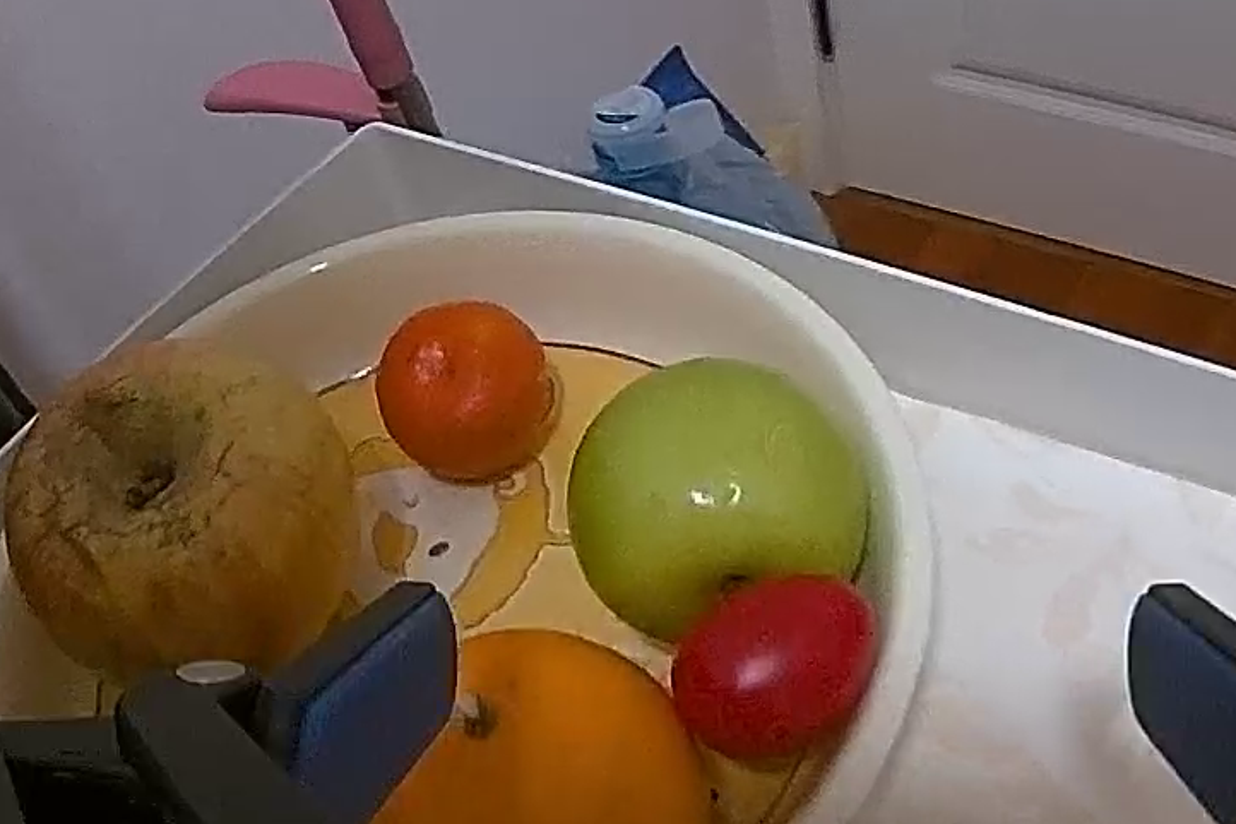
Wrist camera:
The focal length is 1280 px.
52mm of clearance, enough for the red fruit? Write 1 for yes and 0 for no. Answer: 1
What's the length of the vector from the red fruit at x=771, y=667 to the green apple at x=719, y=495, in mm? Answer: 32mm
